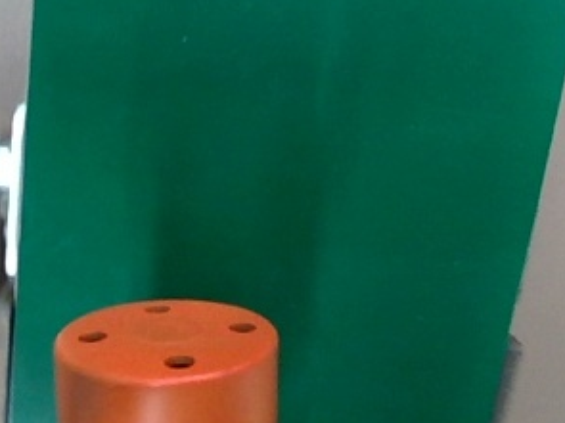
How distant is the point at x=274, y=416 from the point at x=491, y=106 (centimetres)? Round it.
11
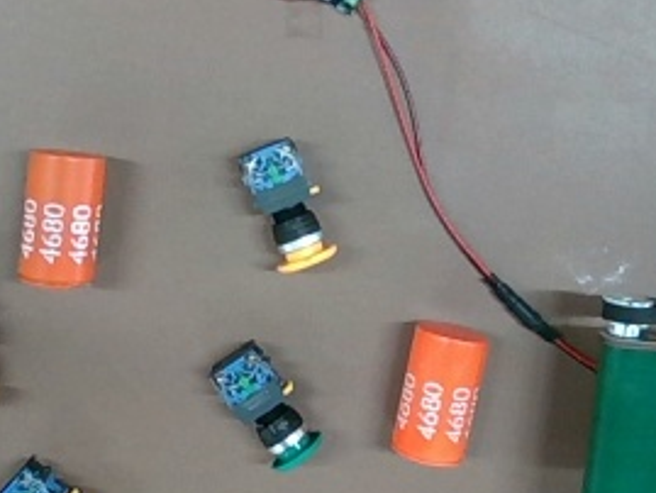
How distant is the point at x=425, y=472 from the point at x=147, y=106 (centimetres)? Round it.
30
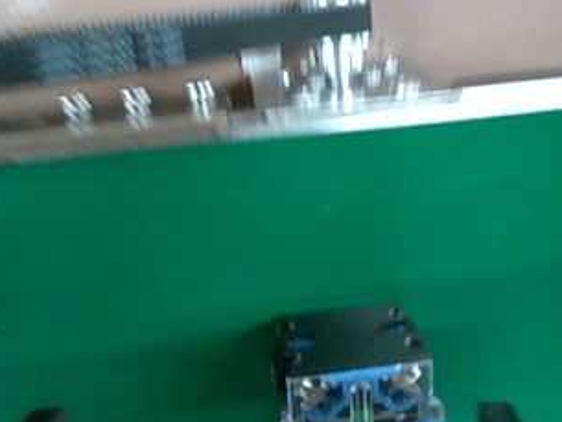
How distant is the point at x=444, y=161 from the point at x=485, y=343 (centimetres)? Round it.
5
